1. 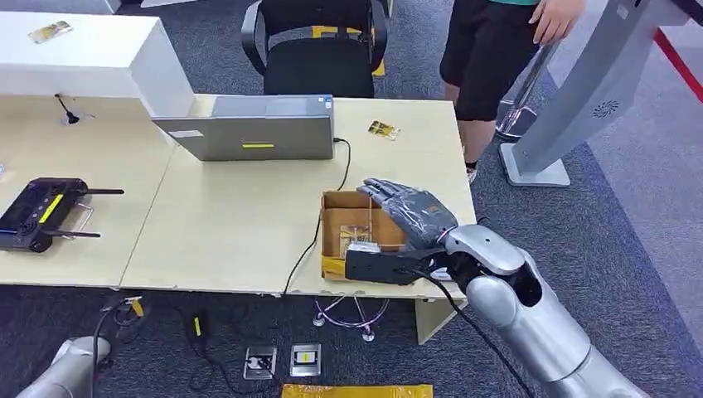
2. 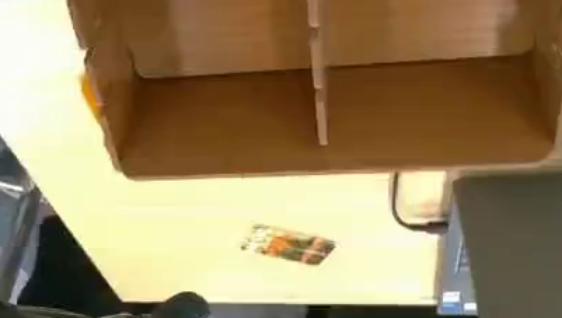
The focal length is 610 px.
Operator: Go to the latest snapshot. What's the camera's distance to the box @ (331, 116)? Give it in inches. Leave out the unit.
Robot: 11.4
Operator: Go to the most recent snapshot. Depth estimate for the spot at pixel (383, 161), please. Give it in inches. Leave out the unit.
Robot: 10.7
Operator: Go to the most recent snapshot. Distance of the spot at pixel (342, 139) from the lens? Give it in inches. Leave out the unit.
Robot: 11.0
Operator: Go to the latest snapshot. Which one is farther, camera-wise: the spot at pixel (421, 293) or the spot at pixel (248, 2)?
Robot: spot at pixel (421, 293)
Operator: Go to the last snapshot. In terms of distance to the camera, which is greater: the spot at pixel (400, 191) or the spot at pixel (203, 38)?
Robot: spot at pixel (400, 191)
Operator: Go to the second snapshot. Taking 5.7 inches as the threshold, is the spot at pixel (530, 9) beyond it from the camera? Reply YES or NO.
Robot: YES
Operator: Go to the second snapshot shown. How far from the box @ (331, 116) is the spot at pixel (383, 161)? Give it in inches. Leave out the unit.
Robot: 1.4
